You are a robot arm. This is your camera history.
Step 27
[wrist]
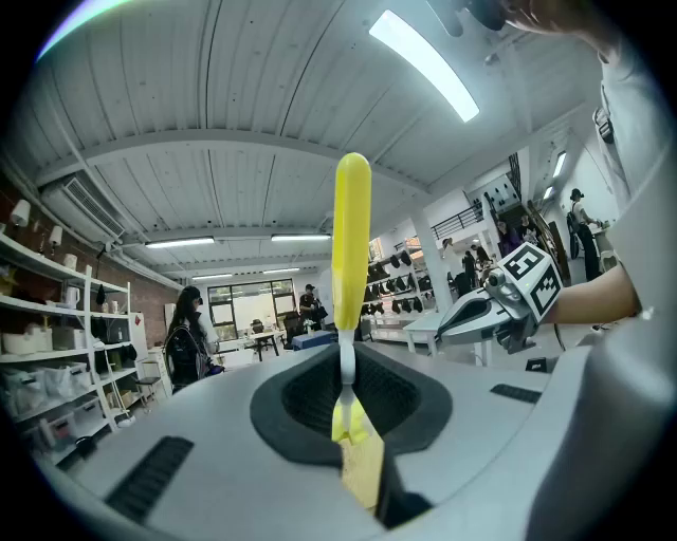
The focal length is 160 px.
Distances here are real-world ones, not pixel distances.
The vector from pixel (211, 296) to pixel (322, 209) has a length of 505cm.
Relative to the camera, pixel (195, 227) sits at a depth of 225cm.
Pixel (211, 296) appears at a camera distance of 468cm.
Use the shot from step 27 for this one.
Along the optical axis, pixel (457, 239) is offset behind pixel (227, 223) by 429cm.
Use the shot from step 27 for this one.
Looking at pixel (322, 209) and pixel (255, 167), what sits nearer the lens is pixel (255, 167).
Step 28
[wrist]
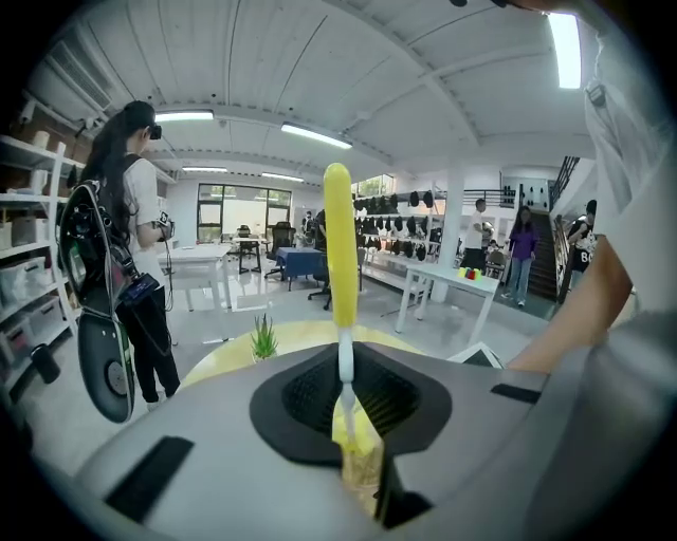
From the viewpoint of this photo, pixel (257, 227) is 495cm away.
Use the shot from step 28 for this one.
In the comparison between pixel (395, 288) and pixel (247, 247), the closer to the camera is pixel (395, 288).
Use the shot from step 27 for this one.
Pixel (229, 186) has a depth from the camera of 175cm.
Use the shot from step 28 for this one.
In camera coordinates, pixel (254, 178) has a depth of 445cm.
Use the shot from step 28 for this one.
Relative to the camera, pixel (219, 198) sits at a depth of 424cm.
